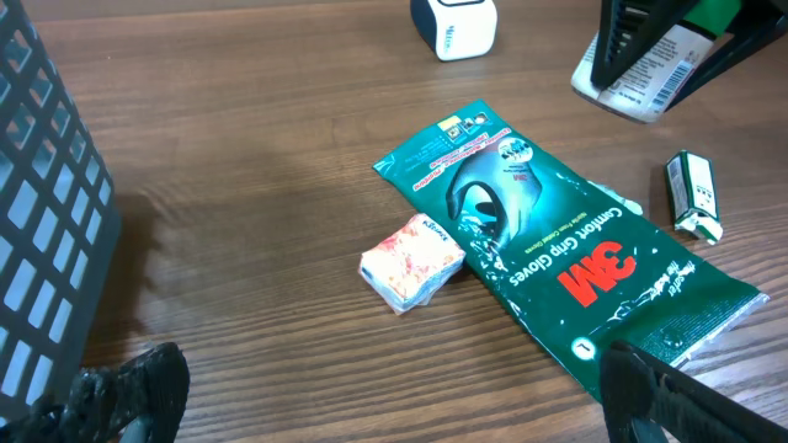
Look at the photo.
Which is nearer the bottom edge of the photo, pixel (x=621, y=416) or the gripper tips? pixel (x=621, y=416)
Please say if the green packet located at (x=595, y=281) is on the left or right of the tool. right
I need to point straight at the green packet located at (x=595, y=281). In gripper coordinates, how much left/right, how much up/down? right: 14.9 centimeters, down: 9.8 centimeters
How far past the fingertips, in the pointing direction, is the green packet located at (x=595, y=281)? ~17.6 centimeters
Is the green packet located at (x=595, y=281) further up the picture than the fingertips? yes
